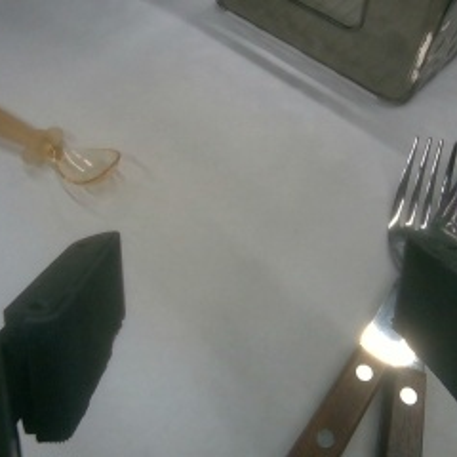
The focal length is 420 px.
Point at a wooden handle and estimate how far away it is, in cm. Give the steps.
Location: (334, 431)
Opposite edges: (322, 400), (357, 422)
Apparent size = √((357 − 322)² + (422 − 400)²) = 41 px
True size ≈ 1.4 cm
Distance = focal length × true size ÷ apparent size = 420 × 1.4 ÷ 41 = 14.3 cm
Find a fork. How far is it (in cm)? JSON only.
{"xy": [383, 351], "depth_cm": 15.7}
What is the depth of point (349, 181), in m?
0.206
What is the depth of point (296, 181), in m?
0.208
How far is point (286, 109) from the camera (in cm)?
23.2
